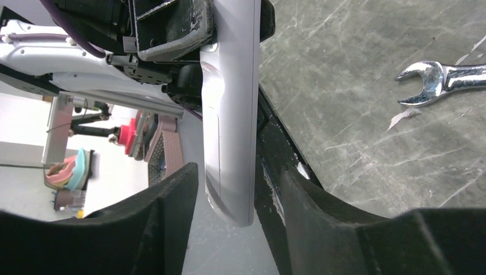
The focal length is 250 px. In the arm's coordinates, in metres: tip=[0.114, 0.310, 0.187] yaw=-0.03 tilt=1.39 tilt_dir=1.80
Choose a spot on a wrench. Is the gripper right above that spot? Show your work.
Wrench: pixel (446, 78)
Going straight down, the gripper lands at: (237, 167)
Offset right in the image ~ 0.072 m
Offset up in the image ~ 0.088 m
Image right, in the arm's axes = (cos(yaw), sin(yaw)) = (cos(-0.03), sin(-0.03)) = (1.000, -0.030)
Image up, in the arm's axes = (-sin(yaw), cos(yaw)) = (0.030, 1.000)
Move = offset right * image right + offset up * image up = 0.072 * (1.000, -0.030) + 0.088 * (0.030, 1.000) = (0.075, 0.086) m
Goal = tip + move = (0.114, 0.310) + (0.075, 0.086) = (0.189, 0.396) m
Distance to move = sqrt(0.075**2 + 0.086**2) = 0.114 m
Lined up (within 0.02 m)? 0.114 >= 0.02, so no
